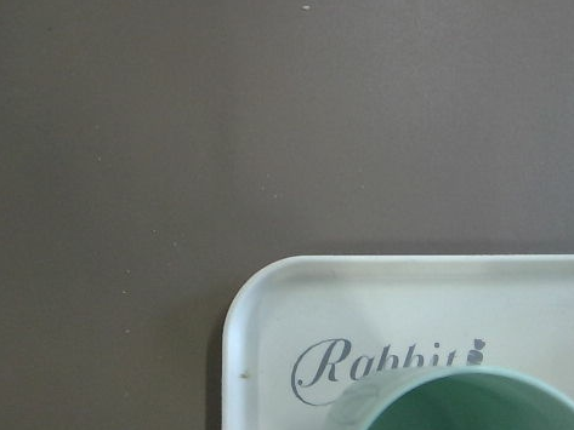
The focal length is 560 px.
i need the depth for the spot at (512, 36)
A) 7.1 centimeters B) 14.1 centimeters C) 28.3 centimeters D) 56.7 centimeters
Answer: C
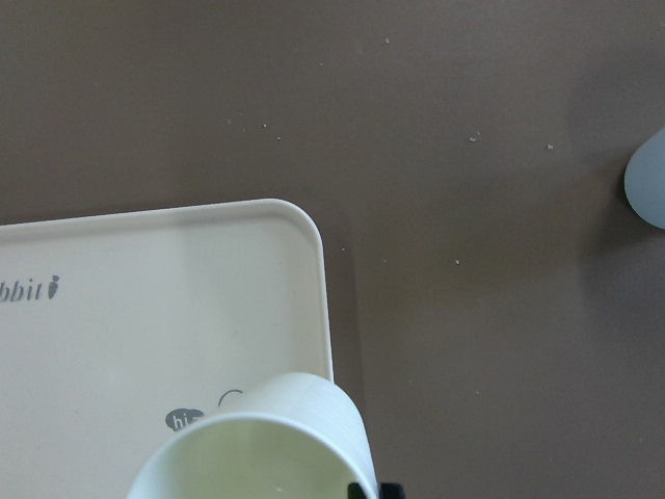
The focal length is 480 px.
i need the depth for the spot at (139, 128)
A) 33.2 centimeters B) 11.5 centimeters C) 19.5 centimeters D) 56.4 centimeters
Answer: A
